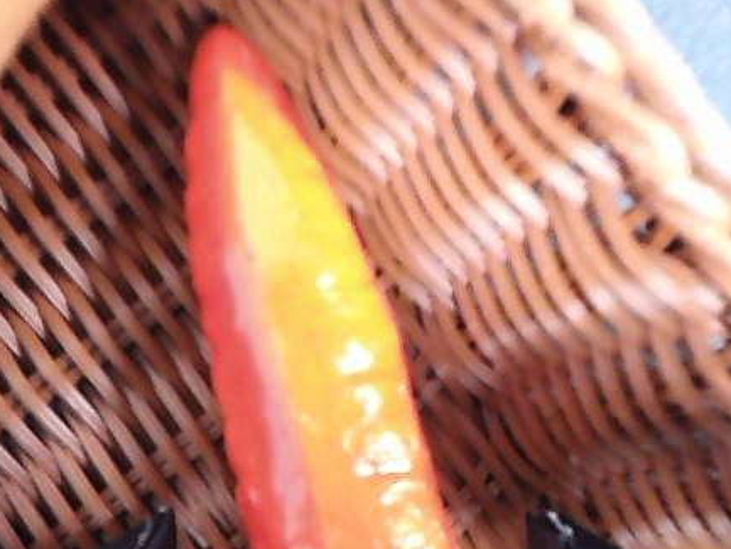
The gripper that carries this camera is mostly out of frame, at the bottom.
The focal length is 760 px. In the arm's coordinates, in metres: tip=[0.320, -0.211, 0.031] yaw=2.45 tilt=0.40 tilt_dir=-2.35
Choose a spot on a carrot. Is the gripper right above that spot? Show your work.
Carrot: pixel (324, 478)
Spot straight below the gripper: (352, 520)
Offset right in the image: about -0.005 m
Offset up in the image: about 0.012 m
Image right, in the arm's axes = (cos(yaw), sin(yaw)) = (cos(2.45), sin(2.45)) = (-0.770, 0.638)
Image up, in the arm's axes = (-sin(yaw), cos(yaw)) = (-0.638, -0.770)
Move = offset right * image right + offset up * image up = -0.005 * (-0.770, 0.638) + 0.012 * (-0.638, -0.770) = (-0.004, -0.012) m
Goal = tip + move = (0.320, -0.211) + (-0.004, -0.012) = (0.316, -0.223) m
Distance to move = sqrt((-0.004)^2 + (-0.012)^2) = 0.013 m
Lined up (within 0.02 m)? 0.013 < 0.02, so yes
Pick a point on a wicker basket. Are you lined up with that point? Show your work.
Wicker basket: pixel (647, 309)
Spot straight below the gripper: (352, 520)
Offset right in the image: about 0.040 m
Offset up in the image: about 0.035 m
Image right, in the arm's axes = (cos(yaw), sin(yaw)) = (cos(2.45), sin(2.45)) = (-0.770, 0.638)
Image up, in the arm's axes = (-sin(yaw), cos(yaw)) = (-0.638, -0.770)
Move = offset right * image right + offset up * image up = 0.040 * (-0.770, 0.638) + 0.035 * (-0.638, -0.770) = (-0.053, -0.001) m
Goal = tip + move = (0.320, -0.211) + (-0.053, -0.001) = (0.267, -0.212) m
Distance to move = sqrt((-0.053)^2 + (-0.001)^2) = 0.053 m
Lined up (within 0.02 m)? 0.053 >= 0.02, so no
